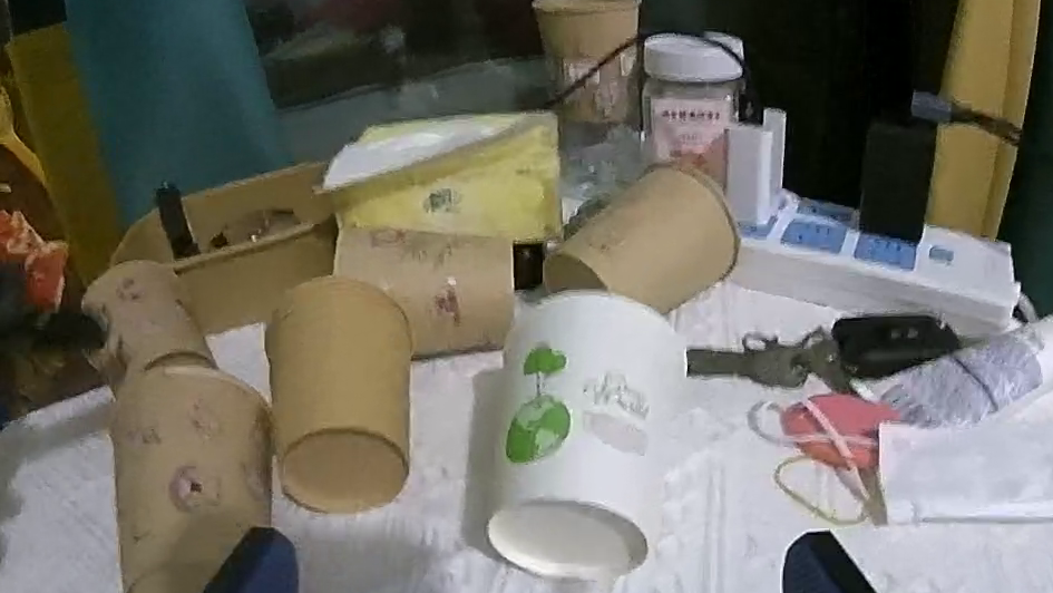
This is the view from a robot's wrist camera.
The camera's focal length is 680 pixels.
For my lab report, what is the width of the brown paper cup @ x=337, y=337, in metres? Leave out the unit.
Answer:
0.055
